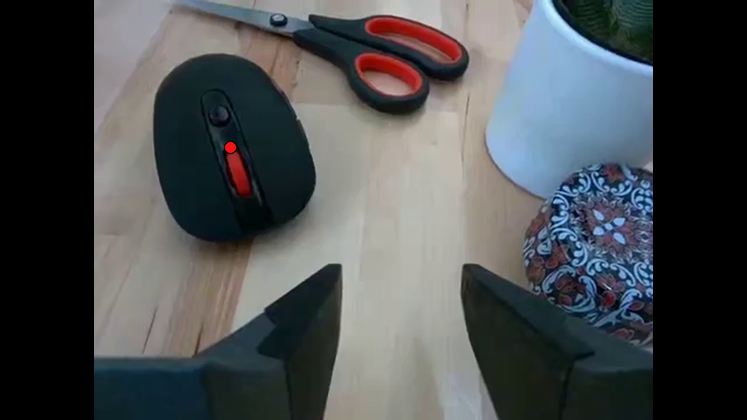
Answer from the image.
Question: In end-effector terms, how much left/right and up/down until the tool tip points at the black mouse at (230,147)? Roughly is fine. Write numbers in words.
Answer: Six centimetres to the left, three centimetres up.

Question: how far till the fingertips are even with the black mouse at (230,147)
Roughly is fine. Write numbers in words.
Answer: Five centimetres.

